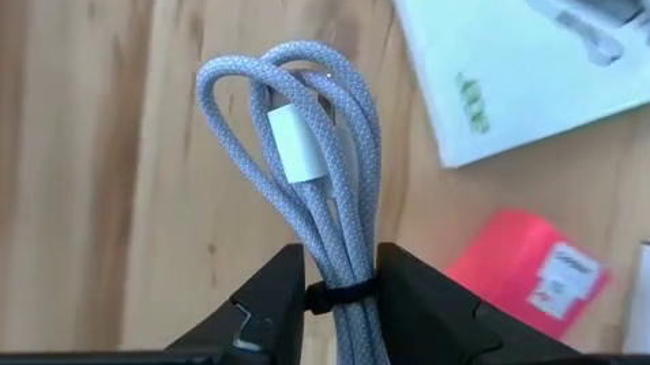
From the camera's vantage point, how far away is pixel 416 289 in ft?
0.258

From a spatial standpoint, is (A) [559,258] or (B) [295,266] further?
(A) [559,258]

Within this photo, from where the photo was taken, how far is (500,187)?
16.3 cm

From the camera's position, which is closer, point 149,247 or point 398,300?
point 398,300

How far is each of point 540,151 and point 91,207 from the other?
16.4cm

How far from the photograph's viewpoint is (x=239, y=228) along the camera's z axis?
0.160m

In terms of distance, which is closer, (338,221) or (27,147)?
(338,221)

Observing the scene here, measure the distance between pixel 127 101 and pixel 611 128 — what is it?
0.574 ft

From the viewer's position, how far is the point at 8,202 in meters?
0.155

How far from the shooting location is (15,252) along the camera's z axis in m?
0.157

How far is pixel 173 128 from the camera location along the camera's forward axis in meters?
0.156

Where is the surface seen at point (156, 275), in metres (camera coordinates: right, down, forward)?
(-0.063, 0.035, 0.160)

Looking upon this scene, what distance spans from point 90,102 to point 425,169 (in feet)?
0.402

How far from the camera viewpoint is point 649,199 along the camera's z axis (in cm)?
16.6

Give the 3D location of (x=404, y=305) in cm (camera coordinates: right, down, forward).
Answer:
(1.4, 2.3, 8.1)

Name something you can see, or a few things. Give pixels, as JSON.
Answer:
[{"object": "coiled grey cable", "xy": [312, 200]}]

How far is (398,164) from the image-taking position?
0.161 metres
